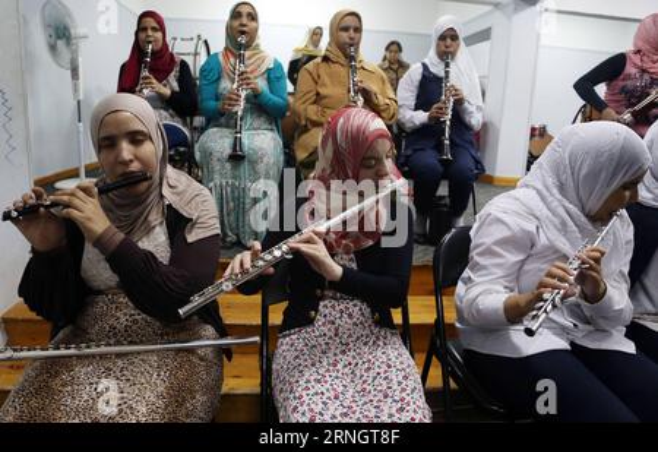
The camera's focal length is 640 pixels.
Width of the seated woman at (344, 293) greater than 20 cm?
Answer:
yes
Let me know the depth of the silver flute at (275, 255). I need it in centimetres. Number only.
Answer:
150.2
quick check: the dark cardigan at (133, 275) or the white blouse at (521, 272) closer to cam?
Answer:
dark cardigan
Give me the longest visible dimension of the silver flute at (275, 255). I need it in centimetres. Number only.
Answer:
61.2
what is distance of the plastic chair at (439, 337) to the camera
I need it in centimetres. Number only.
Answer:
174.8
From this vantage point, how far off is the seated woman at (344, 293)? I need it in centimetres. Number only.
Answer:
160.7
